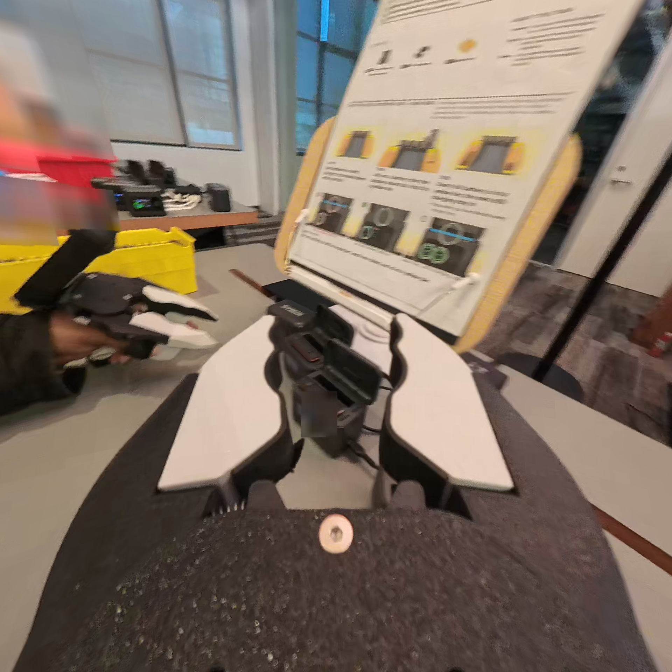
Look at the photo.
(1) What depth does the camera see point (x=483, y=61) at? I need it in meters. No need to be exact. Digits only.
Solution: 0.28
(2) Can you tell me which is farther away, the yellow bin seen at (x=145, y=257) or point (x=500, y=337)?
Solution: point (x=500, y=337)
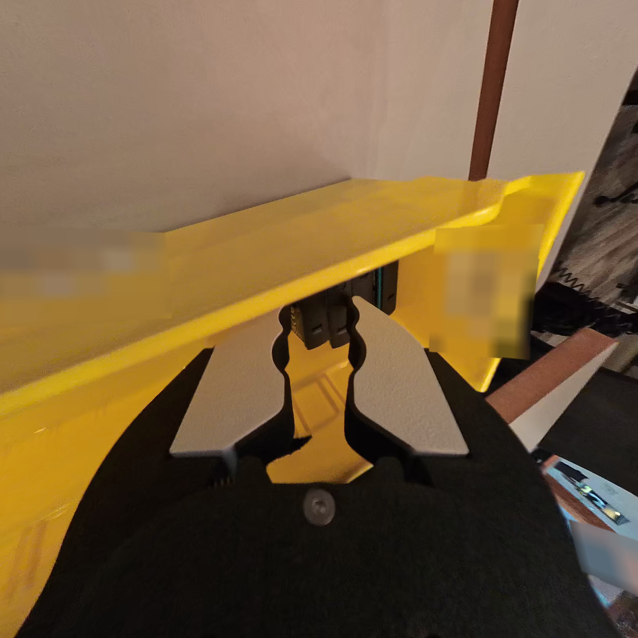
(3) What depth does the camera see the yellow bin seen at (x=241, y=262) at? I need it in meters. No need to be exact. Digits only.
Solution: 0.07
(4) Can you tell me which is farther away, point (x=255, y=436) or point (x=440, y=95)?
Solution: point (x=440, y=95)
